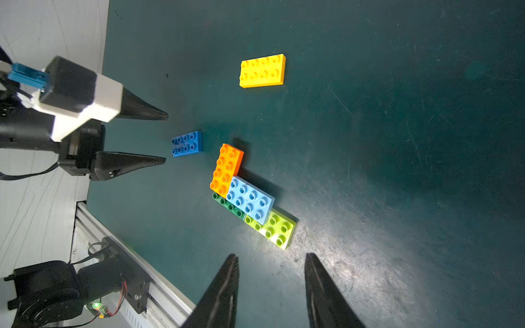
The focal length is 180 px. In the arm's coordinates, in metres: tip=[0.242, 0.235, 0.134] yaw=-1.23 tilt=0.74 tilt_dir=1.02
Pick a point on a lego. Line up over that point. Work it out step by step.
Lego: pixel (261, 71)
Spot straight below the gripper: (321, 221)
Gap right in the image ≈ -0.071 m
Gap up in the image ≈ 0.177 m
Image right, in the arm's axes = (cos(yaw), sin(yaw)) = (cos(-1.23), sin(-1.23)) = (0.334, -0.942)
Image up, in the arm's axes = (-sin(yaw), cos(yaw)) = (0.942, 0.334)
Move = gap right × image right + gap up × image up = -0.071 × (0.334, -0.942) + 0.177 × (0.942, 0.334) = (0.143, 0.126) m
Goal = tip + move = (0.242, 0.235) + (0.143, 0.126) = (0.385, 0.361) m
Length of the move = √(0.143² + 0.126²) = 0.191 m
Lined up already (within 0.02 m)? 0.191 ≥ 0.02, so no
